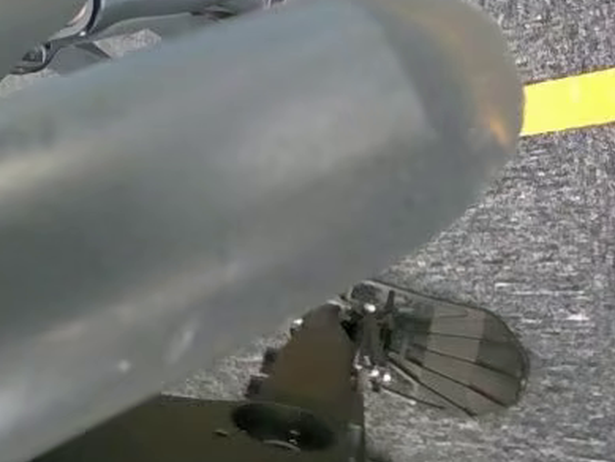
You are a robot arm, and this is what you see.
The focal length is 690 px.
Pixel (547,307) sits 70cm from the camera.
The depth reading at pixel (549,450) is 71cm.
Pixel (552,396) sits 70cm from the camera.
